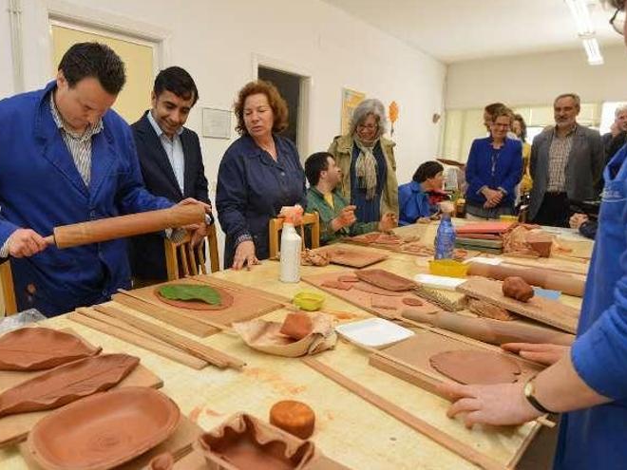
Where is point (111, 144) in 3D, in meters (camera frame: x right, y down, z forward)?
(-0.82, -0.36, 1.81)

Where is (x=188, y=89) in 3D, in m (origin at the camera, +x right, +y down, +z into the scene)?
(-0.61, -0.71, 2.21)

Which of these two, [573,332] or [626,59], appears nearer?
[573,332]

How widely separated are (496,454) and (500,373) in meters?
0.28

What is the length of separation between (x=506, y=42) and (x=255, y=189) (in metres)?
6.69

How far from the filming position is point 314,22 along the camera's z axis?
5.45 meters

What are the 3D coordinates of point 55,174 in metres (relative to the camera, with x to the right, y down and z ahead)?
(-0.94, -0.22, 1.62)

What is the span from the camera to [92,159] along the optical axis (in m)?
1.74

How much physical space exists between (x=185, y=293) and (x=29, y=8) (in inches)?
101

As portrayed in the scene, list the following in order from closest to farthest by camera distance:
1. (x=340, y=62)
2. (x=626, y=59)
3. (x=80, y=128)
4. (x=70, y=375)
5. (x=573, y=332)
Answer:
1. (x=70, y=375)
2. (x=573, y=332)
3. (x=80, y=128)
4. (x=340, y=62)
5. (x=626, y=59)

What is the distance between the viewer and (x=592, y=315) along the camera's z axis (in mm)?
891

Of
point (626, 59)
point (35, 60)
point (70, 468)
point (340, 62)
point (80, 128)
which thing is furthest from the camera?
point (626, 59)

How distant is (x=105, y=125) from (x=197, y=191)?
823 millimetres

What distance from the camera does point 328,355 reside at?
1208 mm

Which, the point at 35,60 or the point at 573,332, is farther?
the point at 35,60

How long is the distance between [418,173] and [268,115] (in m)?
2.11

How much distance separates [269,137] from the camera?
252 cm

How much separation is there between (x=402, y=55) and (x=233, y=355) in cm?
738

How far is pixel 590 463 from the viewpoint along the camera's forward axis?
2.92ft

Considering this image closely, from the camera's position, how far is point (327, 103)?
5.84 m

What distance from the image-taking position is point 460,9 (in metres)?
5.92

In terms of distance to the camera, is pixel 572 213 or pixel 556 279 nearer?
pixel 556 279

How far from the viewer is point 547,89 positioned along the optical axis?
8008 millimetres
